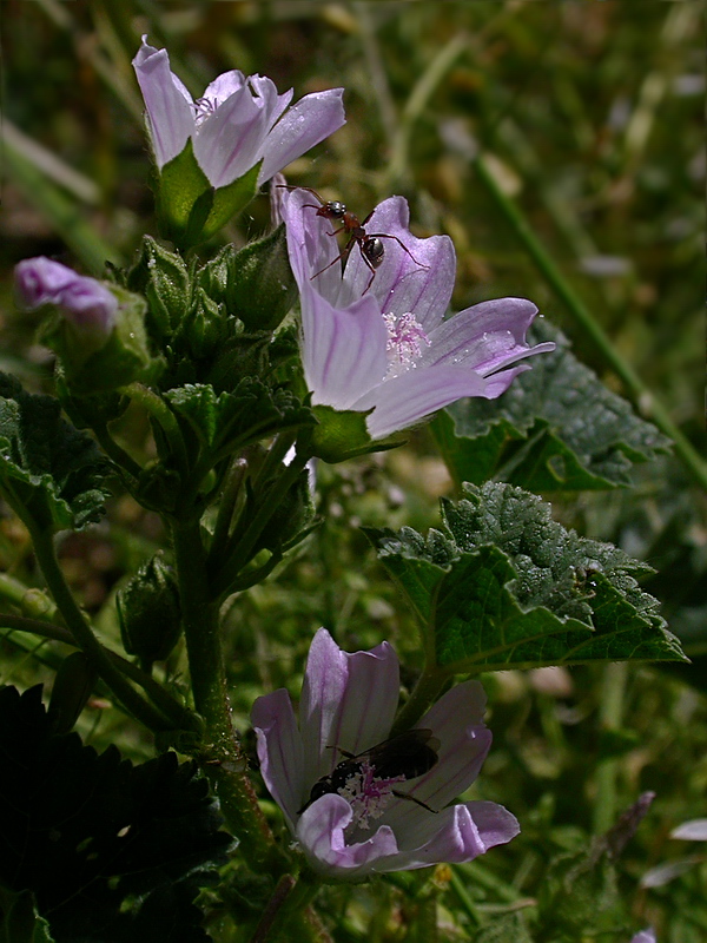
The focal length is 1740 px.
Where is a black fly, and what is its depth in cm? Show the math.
Position in the image: (383, 765)
Endpoints: (297, 812), (438, 746)
Span in the image = sqrt((438 - 297)^2 + (812 - 746)^2) = 156 px
Actual span ≈ 1.2 cm
Depth = focal length * actual span / span in the image = 1740 * 1.2 / 156 = 13.4 cm
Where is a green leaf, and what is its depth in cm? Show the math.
Position in the image: (521, 589)
Endpoints: (370, 538), (676, 639)
Span in the image = sqrt((676 - 370)^2 + (639 - 538)^2) = 322 px
Actual span ≈ 2.4 cm
Depth = focal length * actual span / span in the image = 1740 * 2.4 / 322 = 13.0 cm
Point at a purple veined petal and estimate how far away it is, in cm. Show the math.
Position in the image: (453, 837)
Endpoints: (374, 864), (514, 816)
Span in the image = sqrt((514 - 374)^2 + (864 - 816)^2) = 148 px
Actual span ≈ 1.1 cm
Depth = focal length * actual span / span in the image = 1740 * 1.1 / 148 = 12.9 cm
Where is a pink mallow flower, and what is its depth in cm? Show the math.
Position in the image: (395, 322)
Endpoints: (279, 211), (499, 395)
Span in the image = sqrt((499 - 279)^2 + (395 - 211)^2) = 287 px
Actual span ≈ 2.2 cm
Depth = focal length * actual span / span in the image = 1740 * 2.2 / 287 = 13.3 cm
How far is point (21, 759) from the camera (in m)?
0.131
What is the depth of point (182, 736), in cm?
13.2
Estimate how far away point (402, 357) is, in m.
0.136
